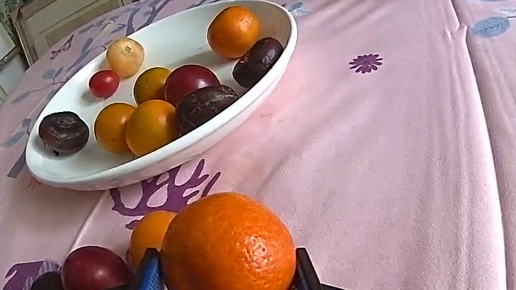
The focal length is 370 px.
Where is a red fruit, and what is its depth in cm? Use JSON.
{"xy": [190, 77], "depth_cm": 24.4}
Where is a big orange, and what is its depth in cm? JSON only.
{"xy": [226, 255], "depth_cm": 9.8}
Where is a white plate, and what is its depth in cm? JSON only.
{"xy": [173, 43], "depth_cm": 38.3}
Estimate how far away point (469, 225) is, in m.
0.140
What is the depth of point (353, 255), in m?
0.158
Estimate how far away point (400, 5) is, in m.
0.292
